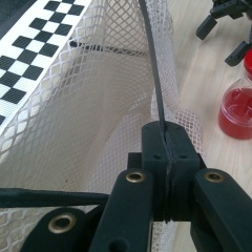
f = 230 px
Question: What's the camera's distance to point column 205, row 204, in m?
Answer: 0.065 m

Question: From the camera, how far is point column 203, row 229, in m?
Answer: 0.072 m

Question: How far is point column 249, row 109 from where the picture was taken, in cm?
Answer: 26.5 cm

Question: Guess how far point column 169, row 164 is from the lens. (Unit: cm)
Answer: 8.3 cm

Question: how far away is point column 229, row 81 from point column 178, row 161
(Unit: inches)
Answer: 13.2 in

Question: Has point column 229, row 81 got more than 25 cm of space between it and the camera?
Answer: yes

